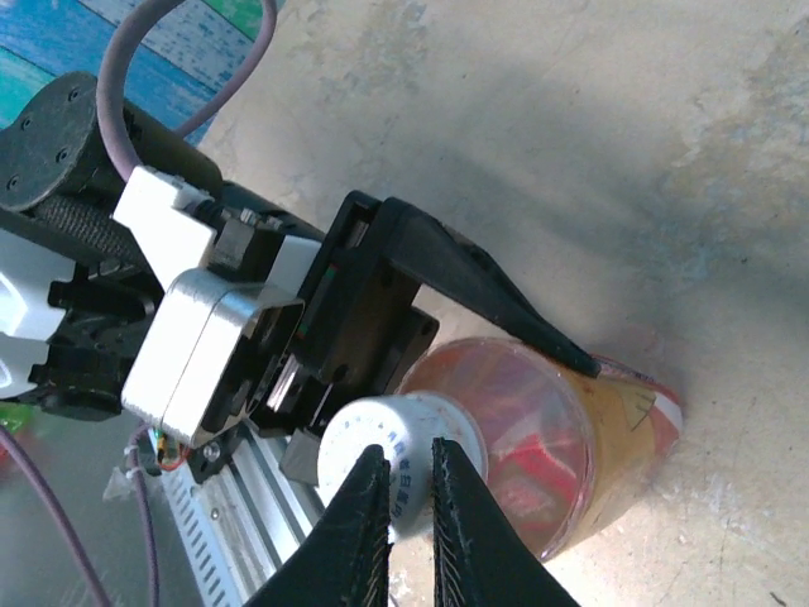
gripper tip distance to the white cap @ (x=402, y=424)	0.9 centimetres
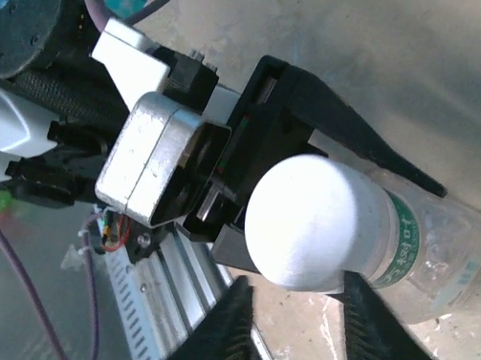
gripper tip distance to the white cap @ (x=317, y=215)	2.1 centimetres
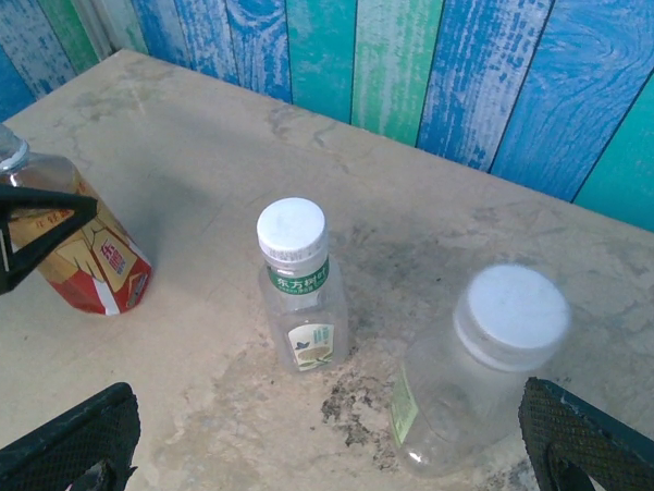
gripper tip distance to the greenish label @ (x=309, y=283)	16.6 centimetres
